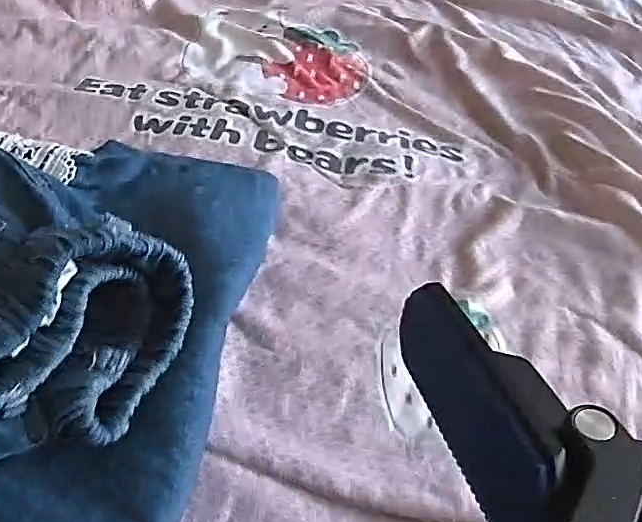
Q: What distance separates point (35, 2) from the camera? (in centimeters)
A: 47.8
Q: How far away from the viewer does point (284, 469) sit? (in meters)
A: 0.235
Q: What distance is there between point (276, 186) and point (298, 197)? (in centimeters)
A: 3.1
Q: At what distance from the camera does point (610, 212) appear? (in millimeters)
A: 352
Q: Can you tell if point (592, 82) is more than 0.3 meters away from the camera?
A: Yes.
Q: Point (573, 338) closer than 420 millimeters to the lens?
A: Yes.
